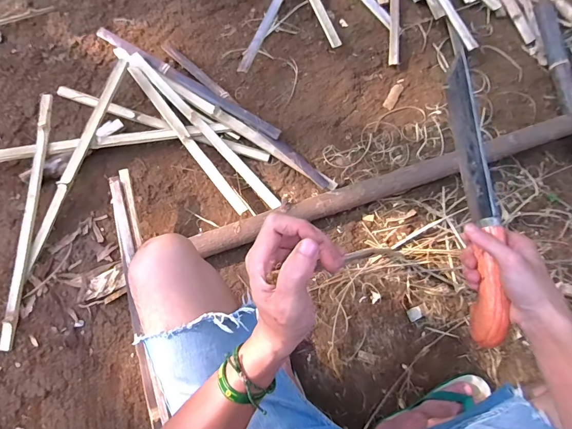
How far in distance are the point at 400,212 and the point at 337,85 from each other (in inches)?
16.43

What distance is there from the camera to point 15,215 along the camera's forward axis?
940 mm

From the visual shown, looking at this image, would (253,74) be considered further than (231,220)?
Yes

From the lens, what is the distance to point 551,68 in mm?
1068

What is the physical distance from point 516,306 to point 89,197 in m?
0.976

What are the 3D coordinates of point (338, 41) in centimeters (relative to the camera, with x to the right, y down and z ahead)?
(15.5, -50.8, 104.0)

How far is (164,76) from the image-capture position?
3.330 ft

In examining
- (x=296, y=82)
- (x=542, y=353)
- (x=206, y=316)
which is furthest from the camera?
(x=296, y=82)

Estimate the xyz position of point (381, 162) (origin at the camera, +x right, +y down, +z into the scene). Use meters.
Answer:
(0.261, -0.142, 0.965)

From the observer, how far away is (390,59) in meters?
1.059

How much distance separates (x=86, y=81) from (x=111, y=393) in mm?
859

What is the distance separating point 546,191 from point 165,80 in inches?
43.29

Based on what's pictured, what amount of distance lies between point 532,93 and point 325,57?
645 mm

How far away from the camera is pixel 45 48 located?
1075 millimetres

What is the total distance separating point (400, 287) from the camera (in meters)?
0.856

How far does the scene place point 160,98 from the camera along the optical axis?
3.255ft

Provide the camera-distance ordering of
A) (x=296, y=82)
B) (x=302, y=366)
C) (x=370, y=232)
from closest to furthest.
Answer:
(x=302, y=366)
(x=370, y=232)
(x=296, y=82)

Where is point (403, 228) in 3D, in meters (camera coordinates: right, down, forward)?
(0.304, 0.036, 0.913)

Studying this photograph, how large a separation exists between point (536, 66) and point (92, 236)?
137.8 centimetres

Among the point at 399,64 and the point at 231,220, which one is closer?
the point at 231,220

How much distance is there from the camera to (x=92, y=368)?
2.749 feet

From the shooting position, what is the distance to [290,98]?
3.370 ft

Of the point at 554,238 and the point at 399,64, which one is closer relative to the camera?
the point at 554,238
